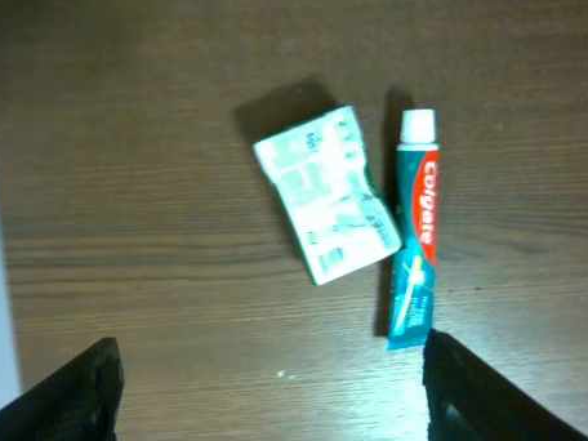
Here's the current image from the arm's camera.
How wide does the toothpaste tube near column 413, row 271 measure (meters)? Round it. Approximately 0.02 m.
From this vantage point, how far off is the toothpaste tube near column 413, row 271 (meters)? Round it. Roughly 0.24 m from the viewpoint.
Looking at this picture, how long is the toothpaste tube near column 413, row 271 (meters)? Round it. I'd put the toothpaste tube near column 413, row 271 at 0.14 m.
